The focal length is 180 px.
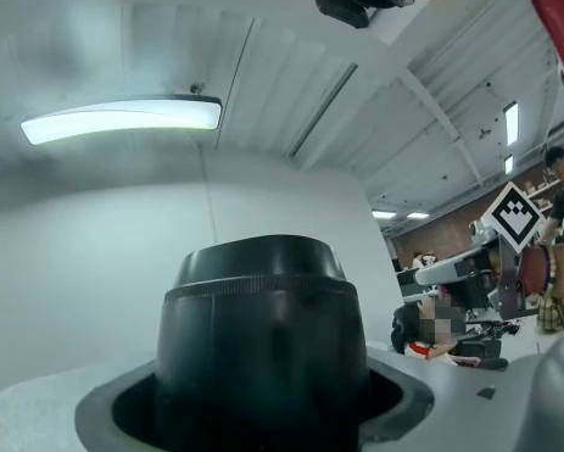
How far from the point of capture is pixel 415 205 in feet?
15.884

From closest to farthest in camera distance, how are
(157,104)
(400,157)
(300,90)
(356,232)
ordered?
(157,104)
(300,90)
(356,232)
(400,157)

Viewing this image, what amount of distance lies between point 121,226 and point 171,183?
503 mm

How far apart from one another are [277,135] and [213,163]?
0.691m

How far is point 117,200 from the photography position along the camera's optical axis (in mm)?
1041

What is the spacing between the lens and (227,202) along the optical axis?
144.3 centimetres

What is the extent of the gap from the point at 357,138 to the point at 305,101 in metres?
0.911

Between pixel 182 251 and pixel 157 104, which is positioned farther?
pixel 182 251

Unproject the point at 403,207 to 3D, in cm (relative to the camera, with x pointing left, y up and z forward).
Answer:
(-332.1, 57.8, 467.5)

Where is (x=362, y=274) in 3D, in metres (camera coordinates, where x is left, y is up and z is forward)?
(-0.835, -0.480, 1.784)

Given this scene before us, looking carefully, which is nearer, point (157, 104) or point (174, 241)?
point (157, 104)

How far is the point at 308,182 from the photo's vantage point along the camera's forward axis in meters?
2.027

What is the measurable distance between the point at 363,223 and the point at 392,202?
109.08 inches

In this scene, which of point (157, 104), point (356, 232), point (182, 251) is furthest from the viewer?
point (356, 232)

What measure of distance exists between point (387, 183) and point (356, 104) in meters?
2.333

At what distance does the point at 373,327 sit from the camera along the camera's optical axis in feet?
5.131

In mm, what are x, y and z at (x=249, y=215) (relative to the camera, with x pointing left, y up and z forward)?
(265, 93, 1483)

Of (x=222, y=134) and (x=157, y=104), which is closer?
(x=157, y=104)

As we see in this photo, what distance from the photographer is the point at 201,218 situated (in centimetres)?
128.3

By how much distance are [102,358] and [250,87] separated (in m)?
2.069

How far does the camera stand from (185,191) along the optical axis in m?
1.321

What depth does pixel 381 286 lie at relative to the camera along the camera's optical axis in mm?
1852

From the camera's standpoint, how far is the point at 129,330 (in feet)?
2.421
